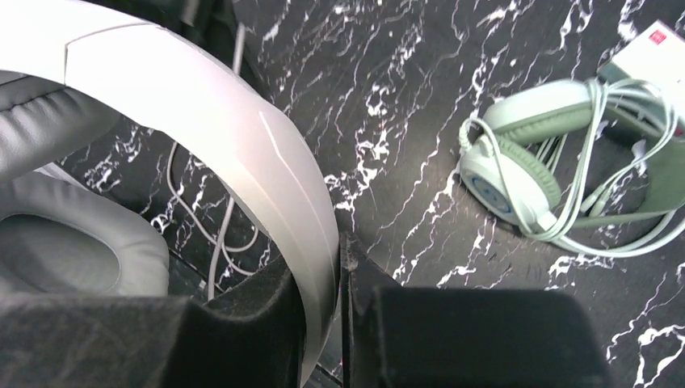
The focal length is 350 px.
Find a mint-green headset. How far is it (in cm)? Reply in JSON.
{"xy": [507, 178], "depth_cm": 31.7}
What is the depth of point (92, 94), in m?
0.072
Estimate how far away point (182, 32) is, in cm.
27.2
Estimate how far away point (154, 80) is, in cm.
7.5
